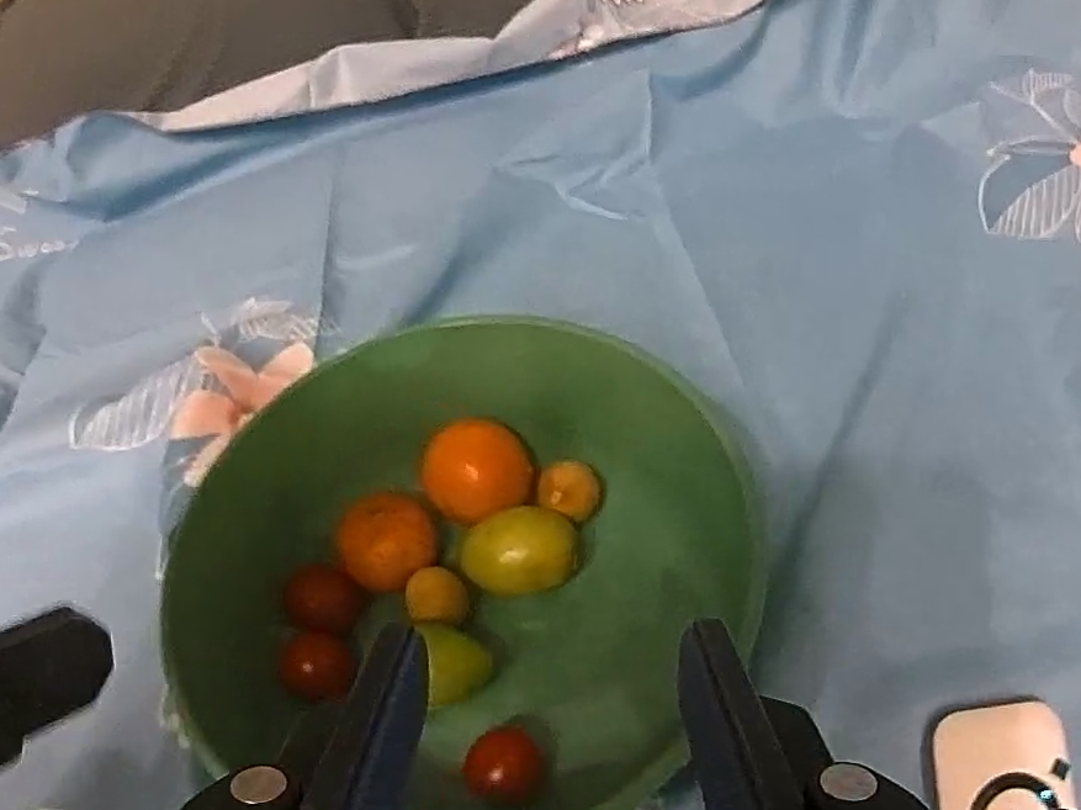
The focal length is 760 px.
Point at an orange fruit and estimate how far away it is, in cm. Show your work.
Position in the image: (478, 470)
Edges: (423, 489), (526, 447)
Size in the image = sqrt((526 - 423)**2 + (489 - 447)**2) = 111 px
Actual size ~ 4.6 cm
Depth = focal length * actual size / size in the image = 760 * 4.6 / 111 = 31.5 cm
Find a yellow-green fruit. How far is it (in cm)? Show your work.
Position in the image: (526, 548)
Edges: (460, 550), (577, 550)
Size in the image = 577 - 460 = 117 px
Actual size ~ 4.6 cm
Depth = focal length * actual size / size in the image = 760 * 4.6 / 117 = 29.9 cm
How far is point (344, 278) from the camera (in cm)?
43.5
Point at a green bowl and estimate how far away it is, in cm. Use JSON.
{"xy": [671, 548], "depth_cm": 30.0}
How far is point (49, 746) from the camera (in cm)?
28.5
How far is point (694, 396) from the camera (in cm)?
26.0
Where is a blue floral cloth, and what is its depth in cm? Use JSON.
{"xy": [875, 164], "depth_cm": 46.7}
